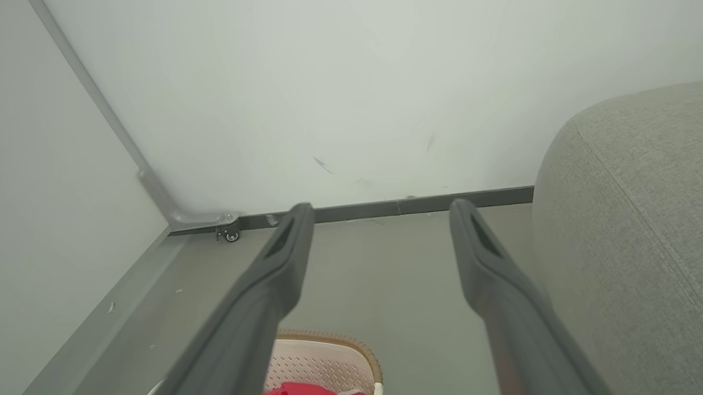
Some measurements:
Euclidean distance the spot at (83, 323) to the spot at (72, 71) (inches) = 23.3
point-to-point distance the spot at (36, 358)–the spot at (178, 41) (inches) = 27.8
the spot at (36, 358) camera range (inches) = 25.9
